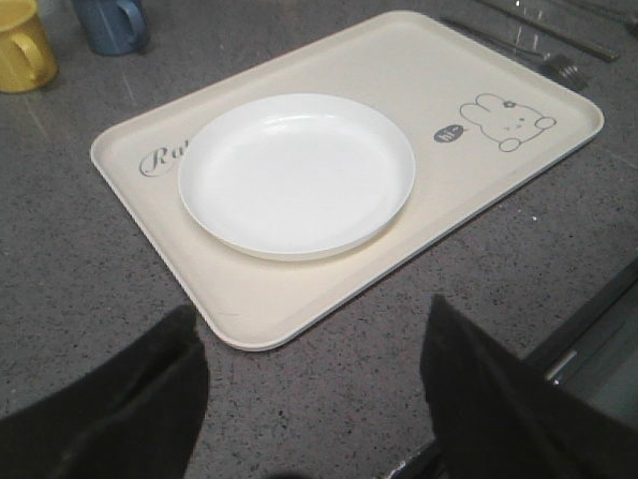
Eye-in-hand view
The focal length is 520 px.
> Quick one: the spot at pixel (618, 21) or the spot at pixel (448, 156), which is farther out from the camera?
spot at pixel (618, 21)
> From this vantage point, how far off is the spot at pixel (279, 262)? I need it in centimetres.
37.0
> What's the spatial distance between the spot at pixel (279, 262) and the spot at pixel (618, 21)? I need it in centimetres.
47.4
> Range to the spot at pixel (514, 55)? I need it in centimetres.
53.5
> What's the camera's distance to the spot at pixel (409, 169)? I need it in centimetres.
40.4
